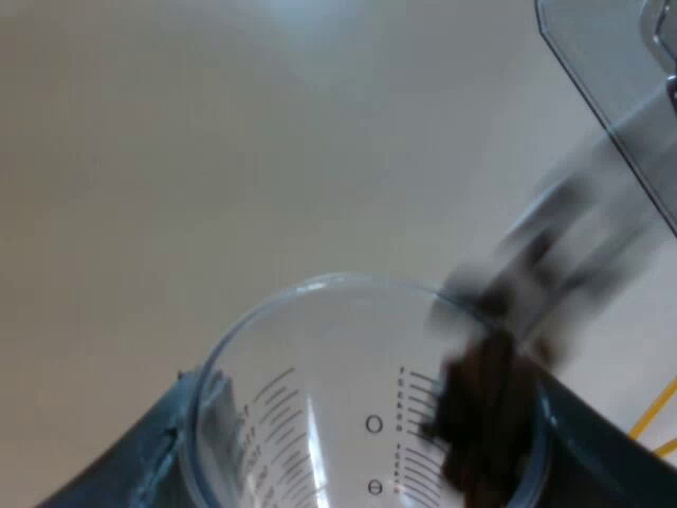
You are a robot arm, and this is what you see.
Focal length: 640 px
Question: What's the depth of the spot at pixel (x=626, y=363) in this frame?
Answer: About 0.768 m

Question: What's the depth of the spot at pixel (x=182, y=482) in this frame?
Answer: About 0.085 m

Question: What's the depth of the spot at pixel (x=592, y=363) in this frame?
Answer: About 0.764 m

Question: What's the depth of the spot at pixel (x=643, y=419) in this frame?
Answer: About 0.773 m

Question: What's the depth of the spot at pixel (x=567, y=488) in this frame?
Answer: About 0.085 m

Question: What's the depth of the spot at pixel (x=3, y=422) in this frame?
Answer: About 0.451 m

